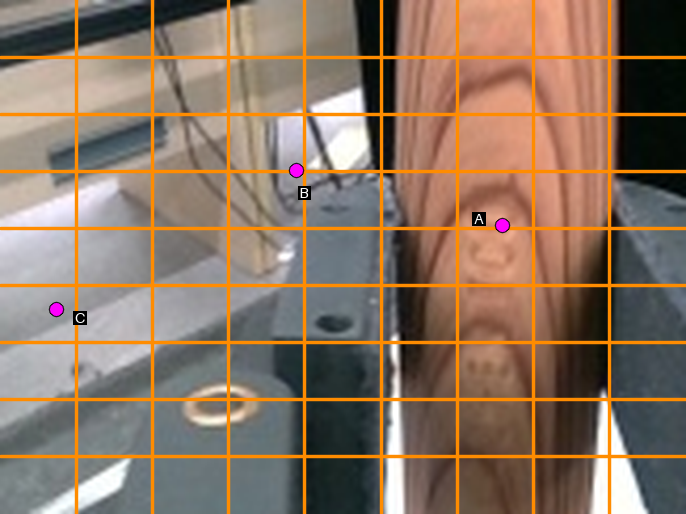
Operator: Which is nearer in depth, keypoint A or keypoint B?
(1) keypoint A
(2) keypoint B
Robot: (1) keypoint A
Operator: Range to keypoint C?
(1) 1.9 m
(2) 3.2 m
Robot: (1) 1.9 m
